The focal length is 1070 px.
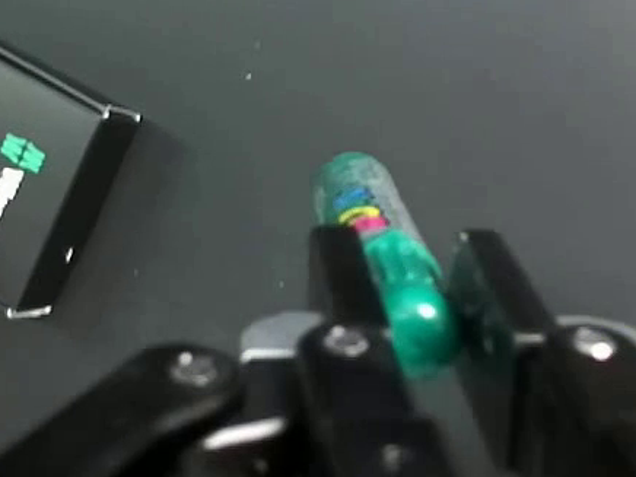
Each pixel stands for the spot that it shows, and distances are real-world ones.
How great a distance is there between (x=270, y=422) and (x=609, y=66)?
308 mm

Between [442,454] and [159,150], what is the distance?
363 millimetres

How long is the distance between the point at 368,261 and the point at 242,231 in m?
0.28

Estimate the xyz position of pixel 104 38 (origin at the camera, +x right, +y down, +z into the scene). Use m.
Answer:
(-0.093, -0.087, 0.457)

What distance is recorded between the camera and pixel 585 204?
0.40m

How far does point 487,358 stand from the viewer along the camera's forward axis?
0.489ft

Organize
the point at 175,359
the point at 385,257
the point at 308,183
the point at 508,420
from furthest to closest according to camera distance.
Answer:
the point at 308,183 > the point at 385,257 > the point at 508,420 > the point at 175,359

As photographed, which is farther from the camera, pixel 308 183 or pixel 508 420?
pixel 308 183

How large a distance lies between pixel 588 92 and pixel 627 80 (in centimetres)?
1.4

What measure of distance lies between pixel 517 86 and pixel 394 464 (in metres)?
0.32

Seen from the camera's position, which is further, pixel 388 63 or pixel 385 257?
pixel 388 63

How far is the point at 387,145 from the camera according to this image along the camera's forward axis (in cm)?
42.3

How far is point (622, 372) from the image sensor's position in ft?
0.42

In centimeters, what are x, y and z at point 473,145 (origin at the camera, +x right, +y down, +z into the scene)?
(5.8, -3.6, 41.3)

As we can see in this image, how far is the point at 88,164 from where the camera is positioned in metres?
0.43

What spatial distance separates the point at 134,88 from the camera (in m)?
0.45

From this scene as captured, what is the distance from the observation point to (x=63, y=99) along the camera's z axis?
42.8 cm

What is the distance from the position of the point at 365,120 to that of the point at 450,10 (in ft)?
0.17

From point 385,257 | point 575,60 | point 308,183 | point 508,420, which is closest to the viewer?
point 508,420

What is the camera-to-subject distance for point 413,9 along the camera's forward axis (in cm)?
41.7

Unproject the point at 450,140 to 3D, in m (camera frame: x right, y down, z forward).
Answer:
(0.050, -0.038, 0.415)

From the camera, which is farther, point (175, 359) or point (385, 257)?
point (385, 257)

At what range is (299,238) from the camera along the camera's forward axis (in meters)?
0.43
